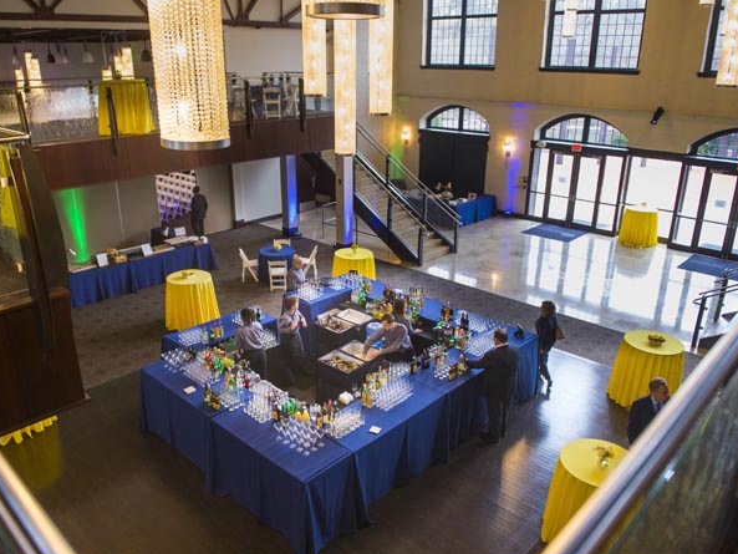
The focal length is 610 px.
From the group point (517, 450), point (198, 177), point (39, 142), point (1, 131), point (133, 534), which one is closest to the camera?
point (1, 131)

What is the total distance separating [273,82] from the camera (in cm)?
1458

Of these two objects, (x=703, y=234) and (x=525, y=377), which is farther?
(x=703, y=234)

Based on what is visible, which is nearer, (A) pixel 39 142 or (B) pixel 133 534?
(B) pixel 133 534

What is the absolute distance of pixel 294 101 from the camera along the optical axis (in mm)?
15067

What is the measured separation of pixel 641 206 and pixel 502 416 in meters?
11.4

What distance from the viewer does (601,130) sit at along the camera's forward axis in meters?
18.0

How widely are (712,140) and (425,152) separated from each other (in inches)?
349

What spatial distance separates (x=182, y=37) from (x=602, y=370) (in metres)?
8.86

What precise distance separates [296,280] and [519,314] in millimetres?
4520

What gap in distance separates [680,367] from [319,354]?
5.30m

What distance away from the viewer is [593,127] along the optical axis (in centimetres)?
1810

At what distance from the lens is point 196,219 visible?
51.2 feet

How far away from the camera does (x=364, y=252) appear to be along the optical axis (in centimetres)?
1280

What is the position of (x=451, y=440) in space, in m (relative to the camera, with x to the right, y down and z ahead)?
(1.06, 2.11, 7.88)

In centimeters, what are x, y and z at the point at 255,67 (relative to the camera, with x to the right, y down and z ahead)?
(-337, -621, 1792)

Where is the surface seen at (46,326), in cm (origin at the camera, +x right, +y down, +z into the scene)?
(-228, 35, 421)

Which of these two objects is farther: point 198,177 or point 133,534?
point 198,177

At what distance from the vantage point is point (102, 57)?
59.3 ft

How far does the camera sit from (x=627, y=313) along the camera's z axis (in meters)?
12.3

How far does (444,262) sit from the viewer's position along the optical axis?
610 inches

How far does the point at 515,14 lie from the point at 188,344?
1494cm

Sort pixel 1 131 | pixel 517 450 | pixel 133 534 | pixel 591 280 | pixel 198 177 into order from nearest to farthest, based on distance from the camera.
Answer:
pixel 1 131, pixel 133 534, pixel 517 450, pixel 591 280, pixel 198 177
